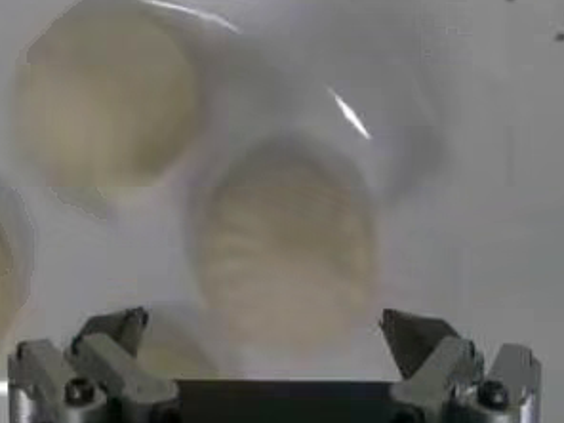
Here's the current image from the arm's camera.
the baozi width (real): 3.3 inches
